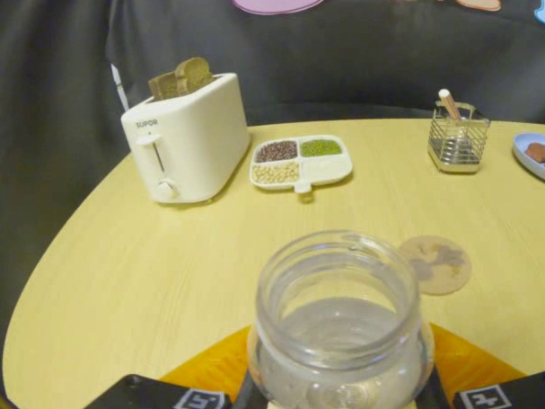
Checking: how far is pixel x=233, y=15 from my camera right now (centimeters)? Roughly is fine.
55 cm from the camera.
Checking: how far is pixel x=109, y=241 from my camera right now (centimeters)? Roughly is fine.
37 cm from the camera.
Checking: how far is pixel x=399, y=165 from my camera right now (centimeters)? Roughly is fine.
42 cm from the camera.
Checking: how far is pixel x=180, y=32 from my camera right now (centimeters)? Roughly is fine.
58 cm from the camera.
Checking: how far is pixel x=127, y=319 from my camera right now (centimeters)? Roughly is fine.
26 cm from the camera.
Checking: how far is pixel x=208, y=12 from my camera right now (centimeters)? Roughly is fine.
55 cm from the camera.
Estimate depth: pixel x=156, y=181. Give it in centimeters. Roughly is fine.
38 cm or so.
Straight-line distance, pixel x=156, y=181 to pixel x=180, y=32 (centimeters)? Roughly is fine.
They're about 49 cm apart.
